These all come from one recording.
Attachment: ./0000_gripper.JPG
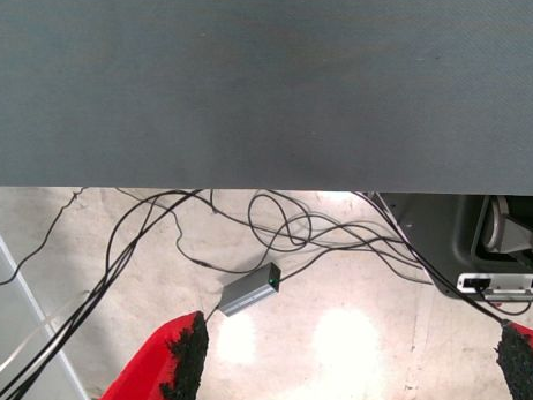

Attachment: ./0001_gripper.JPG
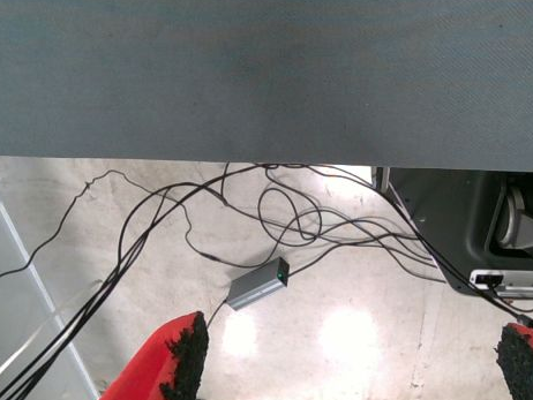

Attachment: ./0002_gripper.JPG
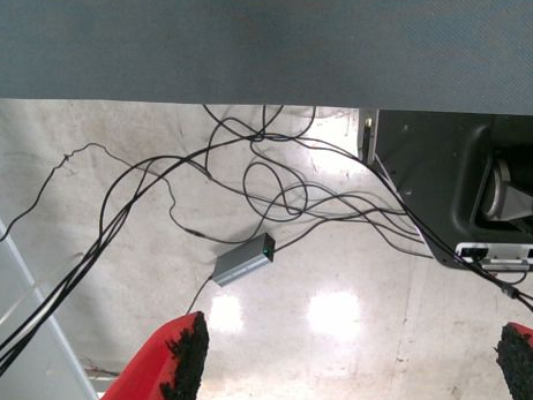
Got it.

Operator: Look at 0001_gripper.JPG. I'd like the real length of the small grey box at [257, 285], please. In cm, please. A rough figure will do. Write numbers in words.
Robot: Twenty-four centimetres
